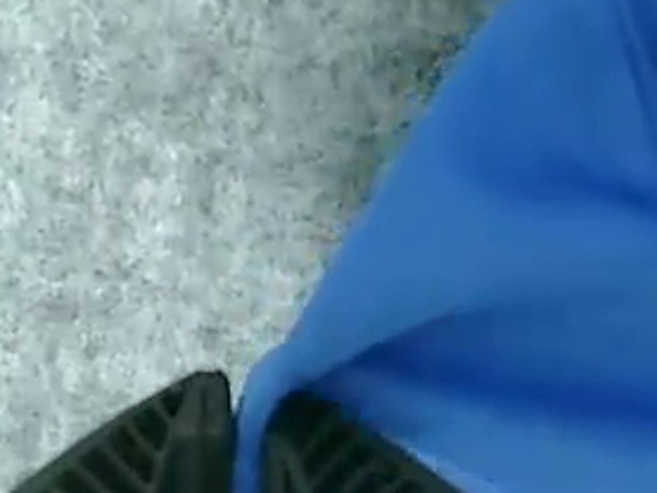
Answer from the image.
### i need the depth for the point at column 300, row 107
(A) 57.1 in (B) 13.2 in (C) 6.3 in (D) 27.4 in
(C) 6.3 in

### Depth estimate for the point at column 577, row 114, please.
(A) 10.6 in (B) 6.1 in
(B) 6.1 in

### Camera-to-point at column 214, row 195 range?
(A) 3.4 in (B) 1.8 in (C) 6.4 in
(C) 6.4 in

